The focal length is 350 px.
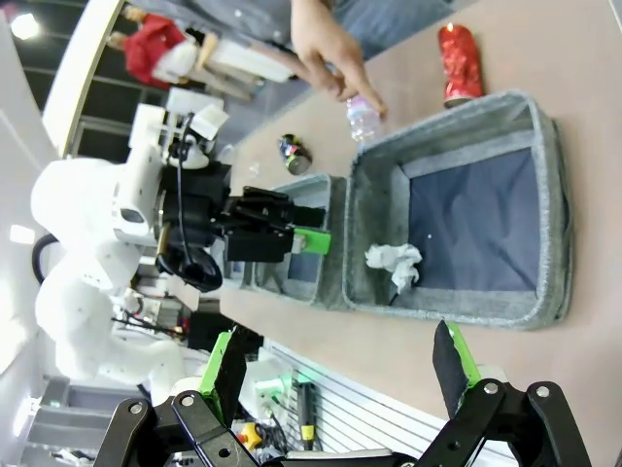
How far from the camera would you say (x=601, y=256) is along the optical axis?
26.6 centimetres

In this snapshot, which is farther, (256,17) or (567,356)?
(256,17)

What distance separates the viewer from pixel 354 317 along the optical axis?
59.1 cm

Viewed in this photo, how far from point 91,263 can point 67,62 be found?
5475 mm

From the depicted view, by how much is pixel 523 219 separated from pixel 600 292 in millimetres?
122

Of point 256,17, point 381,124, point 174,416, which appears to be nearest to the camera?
point 174,416

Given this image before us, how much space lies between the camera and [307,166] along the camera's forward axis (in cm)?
79.5

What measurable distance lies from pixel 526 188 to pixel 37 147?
5.239 metres

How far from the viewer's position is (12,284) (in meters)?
3.112

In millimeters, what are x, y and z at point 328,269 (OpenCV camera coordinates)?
(28, 44, 556)

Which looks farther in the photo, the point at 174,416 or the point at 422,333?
the point at 422,333

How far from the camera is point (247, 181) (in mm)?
1138

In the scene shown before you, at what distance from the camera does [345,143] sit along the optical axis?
2.238ft

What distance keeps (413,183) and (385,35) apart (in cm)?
41.4

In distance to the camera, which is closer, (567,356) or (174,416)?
(174,416)

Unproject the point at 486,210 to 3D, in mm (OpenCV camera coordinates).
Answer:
(211, -37, 394)

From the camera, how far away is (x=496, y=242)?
0.378m

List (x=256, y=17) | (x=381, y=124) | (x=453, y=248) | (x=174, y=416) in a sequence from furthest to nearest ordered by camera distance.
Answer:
(x=256, y=17)
(x=381, y=124)
(x=453, y=248)
(x=174, y=416)

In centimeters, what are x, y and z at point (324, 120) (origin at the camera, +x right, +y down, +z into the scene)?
(3.0, -26.9, 76.4)

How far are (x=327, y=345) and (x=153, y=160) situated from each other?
46.6 cm

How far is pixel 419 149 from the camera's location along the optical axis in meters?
0.455

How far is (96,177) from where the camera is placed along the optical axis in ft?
1.048

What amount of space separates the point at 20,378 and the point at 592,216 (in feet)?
16.787
